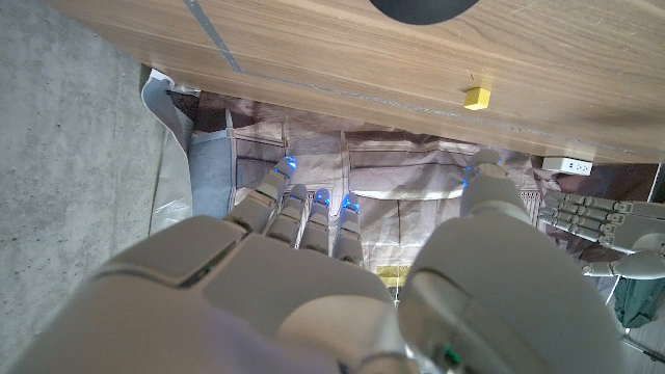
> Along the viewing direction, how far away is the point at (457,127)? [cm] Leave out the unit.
64.7
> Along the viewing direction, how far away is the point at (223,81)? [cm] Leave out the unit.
54.9
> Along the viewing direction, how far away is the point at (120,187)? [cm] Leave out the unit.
51.0
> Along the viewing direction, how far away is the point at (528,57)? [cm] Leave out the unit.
26.9
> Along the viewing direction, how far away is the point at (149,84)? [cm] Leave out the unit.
54.3
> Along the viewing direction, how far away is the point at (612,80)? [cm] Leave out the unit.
29.2
